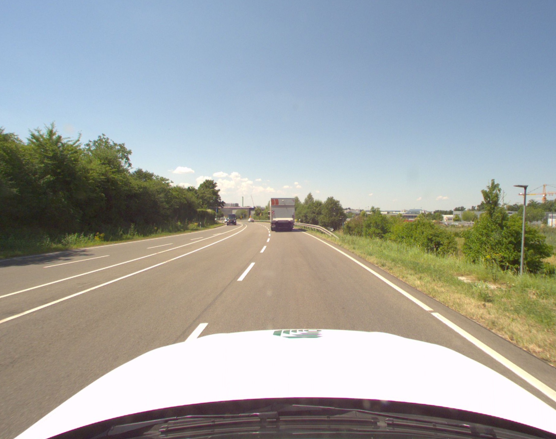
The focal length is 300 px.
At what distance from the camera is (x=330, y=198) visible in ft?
221

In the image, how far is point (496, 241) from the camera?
17.8 m

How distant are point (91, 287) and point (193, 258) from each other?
16.2ft

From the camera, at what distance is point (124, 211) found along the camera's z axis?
31335 millimetres

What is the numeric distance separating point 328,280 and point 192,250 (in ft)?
31.1

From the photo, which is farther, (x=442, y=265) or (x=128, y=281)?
(x=442, y=265)

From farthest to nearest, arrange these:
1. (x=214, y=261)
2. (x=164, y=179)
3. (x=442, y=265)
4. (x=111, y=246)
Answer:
(x=164, y=179) → (x=111, y=246) → (x=214, y=261) → (x=442, y=265)

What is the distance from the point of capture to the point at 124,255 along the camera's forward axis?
13.4 m

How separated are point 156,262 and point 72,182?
15.9 meters

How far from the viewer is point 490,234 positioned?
18.1 metres

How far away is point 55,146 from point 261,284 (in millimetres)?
22196

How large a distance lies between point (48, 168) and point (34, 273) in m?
15.8

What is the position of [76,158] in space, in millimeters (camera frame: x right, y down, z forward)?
(-14672, -4386, 22577)

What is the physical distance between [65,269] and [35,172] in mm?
15563

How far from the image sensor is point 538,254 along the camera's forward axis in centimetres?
1825

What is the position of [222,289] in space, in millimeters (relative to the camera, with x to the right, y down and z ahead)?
(-1196, 1525, 6639)

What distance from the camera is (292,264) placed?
10.0 m

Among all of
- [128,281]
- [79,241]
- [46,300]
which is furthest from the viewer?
[79,241]

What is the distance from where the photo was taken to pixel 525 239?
15167mm

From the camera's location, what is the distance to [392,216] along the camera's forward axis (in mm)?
39520

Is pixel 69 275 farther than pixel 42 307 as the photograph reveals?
Yes

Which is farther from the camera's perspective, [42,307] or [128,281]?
[128,281]

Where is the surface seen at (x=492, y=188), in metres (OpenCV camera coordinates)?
(13.78, -1.92, 18.37)
